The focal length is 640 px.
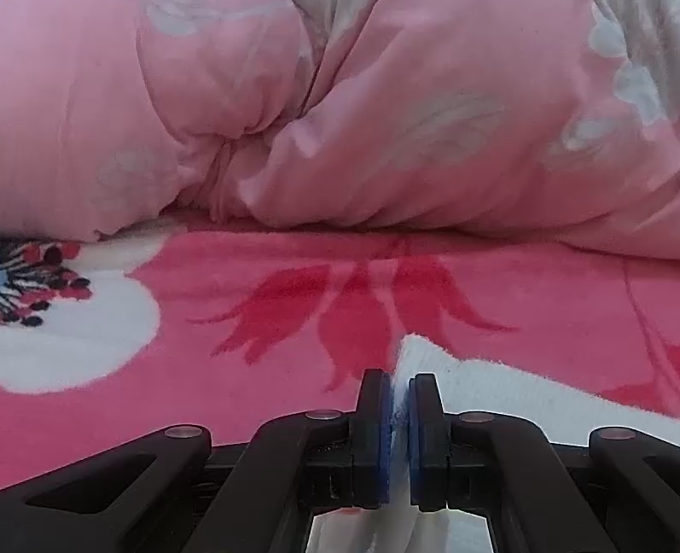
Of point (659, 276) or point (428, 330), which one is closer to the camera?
point (428, 330)

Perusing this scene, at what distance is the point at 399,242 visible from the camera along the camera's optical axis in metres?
0.358

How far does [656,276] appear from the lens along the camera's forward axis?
347 millimetres

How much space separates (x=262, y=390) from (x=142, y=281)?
102mm

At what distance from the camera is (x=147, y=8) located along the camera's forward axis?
29.1cm

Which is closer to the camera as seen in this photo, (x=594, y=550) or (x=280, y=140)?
(x=594, y=550)

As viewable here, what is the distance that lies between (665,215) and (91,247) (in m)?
0.319

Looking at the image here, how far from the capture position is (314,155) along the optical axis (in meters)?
0.330

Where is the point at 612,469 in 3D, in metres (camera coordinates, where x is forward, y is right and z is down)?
(0.081, 0.038, 0.028)

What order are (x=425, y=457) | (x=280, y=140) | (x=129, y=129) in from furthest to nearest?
(x=280, y=140) → (x=129, y=129) → (x=425, y=457)

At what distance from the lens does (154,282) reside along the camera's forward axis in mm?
321

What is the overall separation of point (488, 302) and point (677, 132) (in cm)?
14.5

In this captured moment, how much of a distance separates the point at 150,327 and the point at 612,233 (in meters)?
0.252

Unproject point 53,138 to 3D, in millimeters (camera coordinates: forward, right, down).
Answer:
(288, -142, -65)

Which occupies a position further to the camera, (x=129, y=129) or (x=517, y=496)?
(x=129, y=129)

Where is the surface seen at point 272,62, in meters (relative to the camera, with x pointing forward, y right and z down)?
(0.318, -0.036, -0.110)

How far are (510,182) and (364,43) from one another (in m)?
0.106

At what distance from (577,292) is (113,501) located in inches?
11.74

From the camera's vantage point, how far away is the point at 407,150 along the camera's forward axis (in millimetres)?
318

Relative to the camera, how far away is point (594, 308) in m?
0.322

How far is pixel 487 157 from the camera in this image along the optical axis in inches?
12.45

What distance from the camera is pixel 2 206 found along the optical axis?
0.305 metres

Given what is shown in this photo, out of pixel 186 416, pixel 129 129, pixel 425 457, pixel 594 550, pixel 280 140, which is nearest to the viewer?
pixel 594 550
